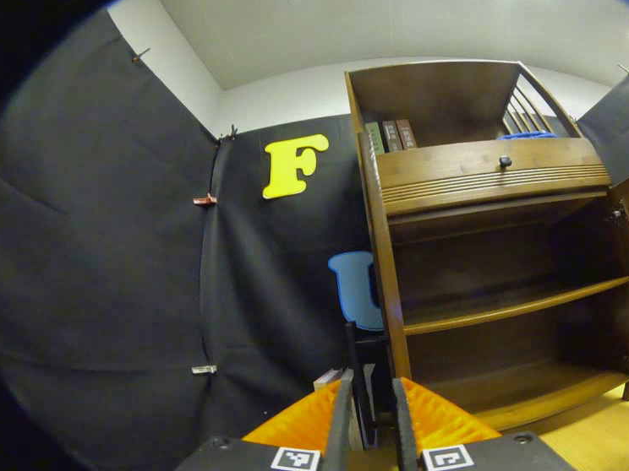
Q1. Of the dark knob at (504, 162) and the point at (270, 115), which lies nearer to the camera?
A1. the dark knob at (504, 162)

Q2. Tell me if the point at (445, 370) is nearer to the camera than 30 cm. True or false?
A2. false

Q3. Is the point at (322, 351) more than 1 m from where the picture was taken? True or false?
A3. false

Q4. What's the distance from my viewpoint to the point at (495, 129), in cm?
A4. 83.8 cm

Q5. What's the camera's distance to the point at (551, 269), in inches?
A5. 23.9 in

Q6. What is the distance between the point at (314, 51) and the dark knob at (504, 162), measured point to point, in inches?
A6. 83.6 in

